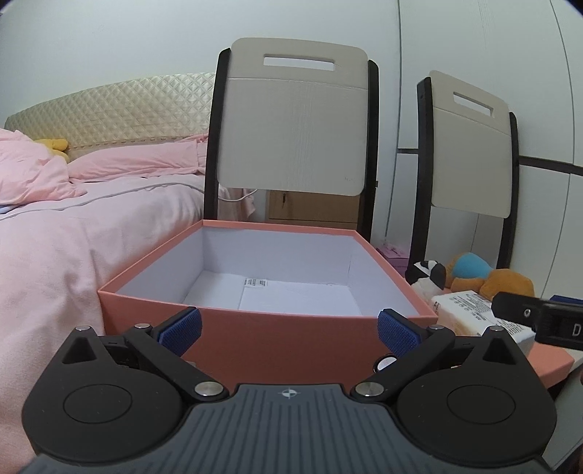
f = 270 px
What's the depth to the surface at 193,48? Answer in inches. Around 42.6 in
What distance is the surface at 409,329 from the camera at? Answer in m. Around 0.103 m
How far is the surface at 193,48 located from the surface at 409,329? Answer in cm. Around 154.1 cm
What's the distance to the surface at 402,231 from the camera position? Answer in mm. Around 1312 mm
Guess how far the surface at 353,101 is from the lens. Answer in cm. Around 48.5 cm
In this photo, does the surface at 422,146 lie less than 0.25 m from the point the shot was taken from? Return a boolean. False
